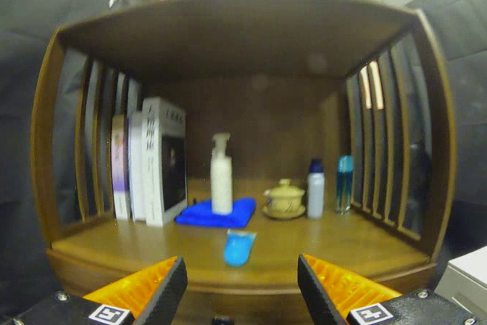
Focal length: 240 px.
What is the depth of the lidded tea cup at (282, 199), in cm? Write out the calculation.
Real size ≈ 7.5 cm
Edge pixels: (265, 199), (303, 199)
Apparent size = 303 - 265 = 38 px
Depth = focal length * real size / apparent size = 240 * 7.5 / 38 = 47.4 cm
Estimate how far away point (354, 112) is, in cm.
50.9
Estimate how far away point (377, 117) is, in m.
0.39
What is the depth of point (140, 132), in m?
0.41
